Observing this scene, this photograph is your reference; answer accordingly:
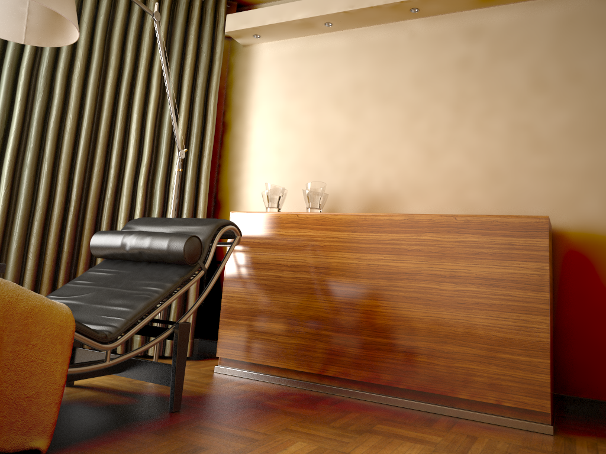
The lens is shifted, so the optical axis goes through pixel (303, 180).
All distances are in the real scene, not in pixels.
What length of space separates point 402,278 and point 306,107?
4.65ft

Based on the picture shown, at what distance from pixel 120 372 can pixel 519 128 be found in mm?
2310

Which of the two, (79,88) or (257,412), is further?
(79,88)

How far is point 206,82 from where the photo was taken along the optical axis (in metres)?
3.57

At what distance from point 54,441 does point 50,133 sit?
2.03 meters

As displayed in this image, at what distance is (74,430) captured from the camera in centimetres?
174

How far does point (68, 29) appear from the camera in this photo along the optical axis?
6.91ft

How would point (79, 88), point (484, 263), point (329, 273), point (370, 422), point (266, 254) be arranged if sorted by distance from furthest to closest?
point (79, 88) → point (266, 254) → point (329, 273) → point (484, 263) → point (370, 422)

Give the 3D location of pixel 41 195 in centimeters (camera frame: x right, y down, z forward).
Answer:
(-155, 9, 310)

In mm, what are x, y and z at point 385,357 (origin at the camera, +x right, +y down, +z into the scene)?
(390, 839, 2471)

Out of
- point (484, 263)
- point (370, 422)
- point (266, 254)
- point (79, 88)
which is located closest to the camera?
point (370, 422)

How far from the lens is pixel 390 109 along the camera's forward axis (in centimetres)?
318

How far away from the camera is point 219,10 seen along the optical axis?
367 cm

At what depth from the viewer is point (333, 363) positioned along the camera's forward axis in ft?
8.46

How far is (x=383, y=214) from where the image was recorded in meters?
2.61

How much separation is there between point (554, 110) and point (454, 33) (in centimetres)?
74

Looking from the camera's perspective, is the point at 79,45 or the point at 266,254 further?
the point at 79,45

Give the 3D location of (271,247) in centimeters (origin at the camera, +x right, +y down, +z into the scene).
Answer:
(-17, 37, 287)

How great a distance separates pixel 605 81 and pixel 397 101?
1.09m

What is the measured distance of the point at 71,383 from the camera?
234 cm

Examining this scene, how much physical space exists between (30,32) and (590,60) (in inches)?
106

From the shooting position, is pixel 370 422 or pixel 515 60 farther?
pixel 515 60

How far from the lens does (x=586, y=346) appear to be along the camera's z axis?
249 centimetres
